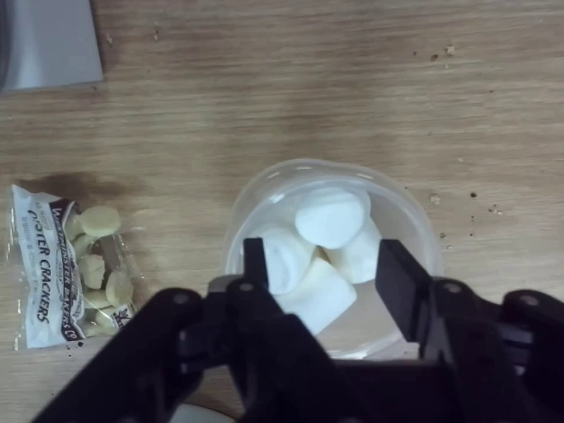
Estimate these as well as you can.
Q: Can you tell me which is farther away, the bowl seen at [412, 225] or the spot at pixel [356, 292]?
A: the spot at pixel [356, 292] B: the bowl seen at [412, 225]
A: A
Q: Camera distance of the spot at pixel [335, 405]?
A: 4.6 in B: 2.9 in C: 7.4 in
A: B
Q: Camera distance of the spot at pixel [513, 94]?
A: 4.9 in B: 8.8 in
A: B
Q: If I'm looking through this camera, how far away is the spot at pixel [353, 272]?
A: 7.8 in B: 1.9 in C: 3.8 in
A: A
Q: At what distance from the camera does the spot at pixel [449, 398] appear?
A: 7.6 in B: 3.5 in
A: B
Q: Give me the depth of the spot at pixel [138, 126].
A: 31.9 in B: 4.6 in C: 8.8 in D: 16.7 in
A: C
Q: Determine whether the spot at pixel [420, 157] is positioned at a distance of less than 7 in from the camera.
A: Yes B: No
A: B
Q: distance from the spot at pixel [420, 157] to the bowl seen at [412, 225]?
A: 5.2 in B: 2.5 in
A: B
